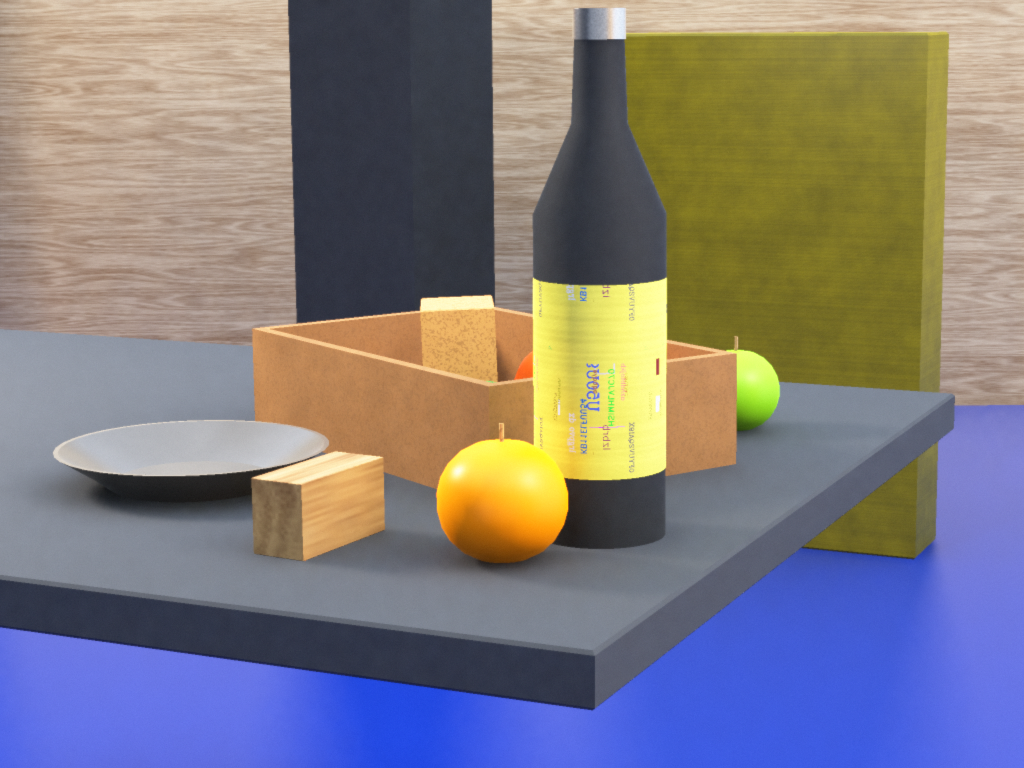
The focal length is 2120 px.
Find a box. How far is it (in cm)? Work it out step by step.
Pixel: (460, 336)
Opposite edges: (422, 341), (495, 338)
Size in the image = sqrt((495 - 422)**2 + (341 - 338)**2) = 73 px
Actual size ~ 4.9 cm
Depth = focal length * actual size / size in the image = 2120 * 4.9 / 73 = 142.3 cm
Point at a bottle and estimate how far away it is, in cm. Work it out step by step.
Pixel: (602, 308)
Opposite edges: (533, 278), (666, 278)
Size in the image = 666 - 533 = 133 px
Actual size ~ 7.5 cm
Depth = focal length * actual size / size in the image = 2120 * 7.5 / 133 = 119.5 cm
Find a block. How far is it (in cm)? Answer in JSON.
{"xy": [318, 505], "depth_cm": 118.4}
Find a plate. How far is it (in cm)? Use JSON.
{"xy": [188, 457], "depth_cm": 142.3}
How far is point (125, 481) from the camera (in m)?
1.299
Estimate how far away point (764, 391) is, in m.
1.498
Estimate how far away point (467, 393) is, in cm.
130.9
